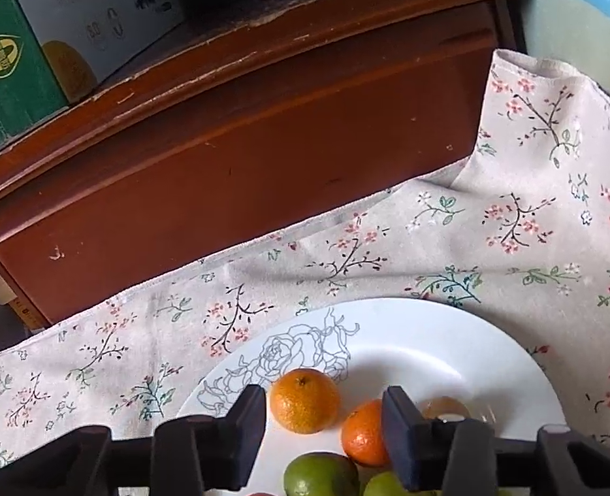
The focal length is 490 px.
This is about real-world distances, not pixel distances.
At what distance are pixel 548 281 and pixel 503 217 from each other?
6.8cm

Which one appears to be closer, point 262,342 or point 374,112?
point 262,342

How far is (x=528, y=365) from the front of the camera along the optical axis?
0.667 feet

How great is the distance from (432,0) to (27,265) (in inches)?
14.16

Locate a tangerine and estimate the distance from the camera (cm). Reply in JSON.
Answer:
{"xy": [365, 432], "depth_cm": 19.2}

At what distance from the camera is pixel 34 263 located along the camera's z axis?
1.174 ft

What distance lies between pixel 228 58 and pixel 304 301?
0.155 meters

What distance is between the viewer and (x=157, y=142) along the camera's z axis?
312 millimetres

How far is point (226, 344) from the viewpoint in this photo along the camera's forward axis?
0.308m

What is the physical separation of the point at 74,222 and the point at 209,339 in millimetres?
139

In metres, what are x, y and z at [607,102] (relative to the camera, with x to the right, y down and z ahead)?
(0.156, -0.079, 0.211)

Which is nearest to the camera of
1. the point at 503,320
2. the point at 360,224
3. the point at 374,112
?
the point at 503,320

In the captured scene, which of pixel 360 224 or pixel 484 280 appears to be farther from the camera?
pixel 360 224

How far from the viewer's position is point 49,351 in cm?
37.2

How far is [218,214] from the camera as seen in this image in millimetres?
353

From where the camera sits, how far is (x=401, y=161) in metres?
0.340

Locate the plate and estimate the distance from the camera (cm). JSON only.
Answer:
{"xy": [426, 347], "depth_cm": 24.1}

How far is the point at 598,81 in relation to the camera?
0.742ft

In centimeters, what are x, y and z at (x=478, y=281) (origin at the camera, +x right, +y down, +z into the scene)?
(9.8, 1.8, 26.2)
